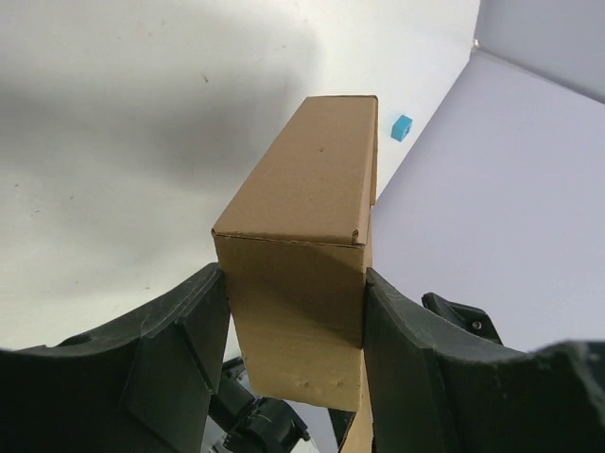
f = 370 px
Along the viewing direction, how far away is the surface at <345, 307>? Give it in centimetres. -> 13.1
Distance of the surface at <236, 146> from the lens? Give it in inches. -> 11.2
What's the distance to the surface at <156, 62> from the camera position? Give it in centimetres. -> 19.2
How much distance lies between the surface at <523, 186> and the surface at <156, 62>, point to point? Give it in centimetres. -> 74.5
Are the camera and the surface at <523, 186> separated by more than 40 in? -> no
